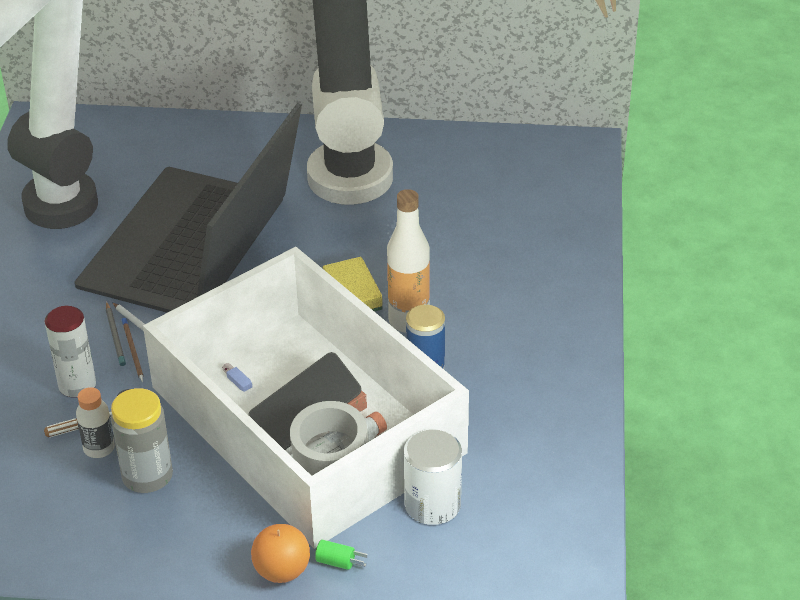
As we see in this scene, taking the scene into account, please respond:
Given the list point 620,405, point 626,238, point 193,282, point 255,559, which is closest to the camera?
point 255,559

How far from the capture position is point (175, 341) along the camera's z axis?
2322 mm

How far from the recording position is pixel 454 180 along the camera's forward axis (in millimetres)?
2705

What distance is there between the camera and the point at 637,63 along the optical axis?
426.7cm

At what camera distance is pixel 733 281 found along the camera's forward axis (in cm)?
364.1

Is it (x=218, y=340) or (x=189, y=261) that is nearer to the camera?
(x=218, y=340)

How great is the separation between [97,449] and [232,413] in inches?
8.63

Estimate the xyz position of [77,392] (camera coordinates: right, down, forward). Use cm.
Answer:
(-45.1, 13.0, 233.6)

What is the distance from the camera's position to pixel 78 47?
2496 millimetres

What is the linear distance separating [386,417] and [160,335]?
0.330m

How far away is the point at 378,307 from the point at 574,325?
0.951 feet

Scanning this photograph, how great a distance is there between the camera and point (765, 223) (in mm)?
3786

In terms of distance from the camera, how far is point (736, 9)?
14.599 ft

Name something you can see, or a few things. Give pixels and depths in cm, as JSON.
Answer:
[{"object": "jar", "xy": [141, 440], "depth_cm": 214.0}]

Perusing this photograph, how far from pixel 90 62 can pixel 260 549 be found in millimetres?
1089

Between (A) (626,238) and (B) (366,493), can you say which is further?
(A) (626,238)

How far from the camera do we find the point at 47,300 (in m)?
2.500

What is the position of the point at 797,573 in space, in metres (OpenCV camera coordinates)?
(0.725, 0.499, 3.044)
